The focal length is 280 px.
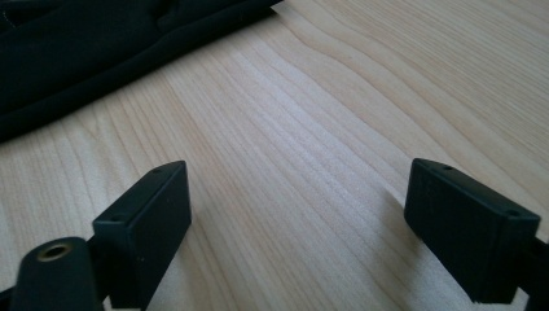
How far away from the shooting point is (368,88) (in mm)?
134

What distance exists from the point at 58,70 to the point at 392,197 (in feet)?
0.51

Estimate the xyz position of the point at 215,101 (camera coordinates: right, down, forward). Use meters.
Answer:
(-0.027, -0.025, 0.130)

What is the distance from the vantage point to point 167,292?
9.3 centimetres

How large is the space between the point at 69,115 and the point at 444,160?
6.45 inches

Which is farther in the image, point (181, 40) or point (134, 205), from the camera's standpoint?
point (181, 40)

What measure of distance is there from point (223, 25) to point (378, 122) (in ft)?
0.31

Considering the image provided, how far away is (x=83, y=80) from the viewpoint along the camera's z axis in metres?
0.13

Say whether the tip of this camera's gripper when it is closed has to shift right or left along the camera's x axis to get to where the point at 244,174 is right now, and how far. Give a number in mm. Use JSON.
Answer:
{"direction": "left", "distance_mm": 21}

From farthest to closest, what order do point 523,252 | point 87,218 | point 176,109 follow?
1. point 176,109
2. point 87,218
3. point 523,252

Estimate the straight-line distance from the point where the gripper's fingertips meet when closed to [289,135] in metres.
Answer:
0.02

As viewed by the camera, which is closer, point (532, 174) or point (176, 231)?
point (176, 231)

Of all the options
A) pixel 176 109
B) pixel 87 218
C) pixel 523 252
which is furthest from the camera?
pixel 176 109

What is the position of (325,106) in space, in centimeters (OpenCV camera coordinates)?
(2.4, -2.2, 12.8)

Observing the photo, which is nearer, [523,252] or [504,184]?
[523,252]

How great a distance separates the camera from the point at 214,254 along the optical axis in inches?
3.87

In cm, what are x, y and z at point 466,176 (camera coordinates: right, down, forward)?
(5.1, 0.6, 7.4)

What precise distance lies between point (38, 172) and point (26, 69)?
2.05 inches

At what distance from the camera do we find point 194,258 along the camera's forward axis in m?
0.10

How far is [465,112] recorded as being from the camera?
5.02 inches

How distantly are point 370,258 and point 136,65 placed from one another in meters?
0.13

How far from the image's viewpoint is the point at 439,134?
12.2 centimetres

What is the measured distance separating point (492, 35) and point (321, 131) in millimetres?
116

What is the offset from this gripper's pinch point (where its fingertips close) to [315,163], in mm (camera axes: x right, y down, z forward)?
(8, -3, 3)

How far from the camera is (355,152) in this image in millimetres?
118

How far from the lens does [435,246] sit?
0.08 metres

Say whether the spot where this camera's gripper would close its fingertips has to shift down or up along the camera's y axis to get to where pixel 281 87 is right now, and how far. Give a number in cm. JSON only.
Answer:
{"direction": "up", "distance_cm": 3.9}
